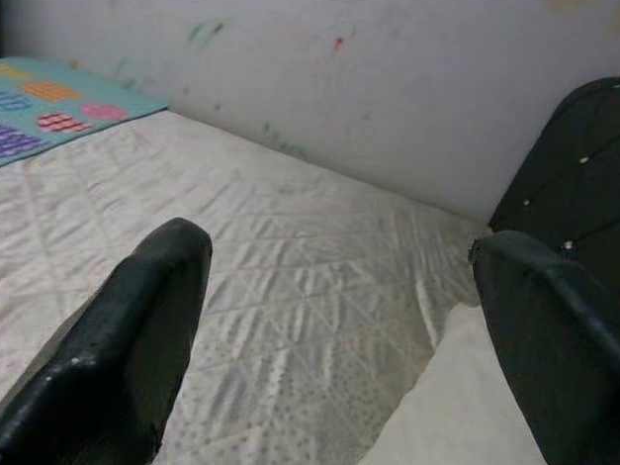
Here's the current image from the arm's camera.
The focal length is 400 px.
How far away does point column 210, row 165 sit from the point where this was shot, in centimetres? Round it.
~107 centimetres

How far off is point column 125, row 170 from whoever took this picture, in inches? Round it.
~36 inches

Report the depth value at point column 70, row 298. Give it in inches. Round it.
~22 inches

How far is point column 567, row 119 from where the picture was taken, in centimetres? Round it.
~109 centimetres

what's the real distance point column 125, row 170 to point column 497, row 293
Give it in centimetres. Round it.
~95 centimetres

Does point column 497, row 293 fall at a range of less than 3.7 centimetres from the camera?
nope

